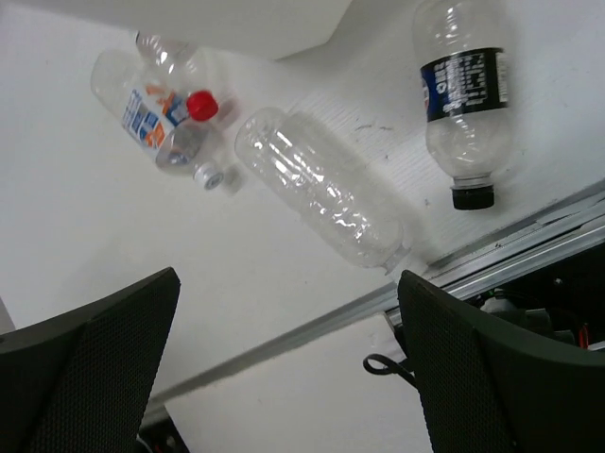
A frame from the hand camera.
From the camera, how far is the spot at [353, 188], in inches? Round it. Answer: The camera is 14 in from the spot at [353, 188].
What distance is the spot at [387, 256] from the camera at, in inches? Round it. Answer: About 14 in from the camera.
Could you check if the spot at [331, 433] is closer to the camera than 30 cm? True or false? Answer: False.
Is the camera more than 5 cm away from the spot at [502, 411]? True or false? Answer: True.
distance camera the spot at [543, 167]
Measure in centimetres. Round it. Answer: 29 cm from the camera.
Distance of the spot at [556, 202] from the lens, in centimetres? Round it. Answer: Close to 29 cm.
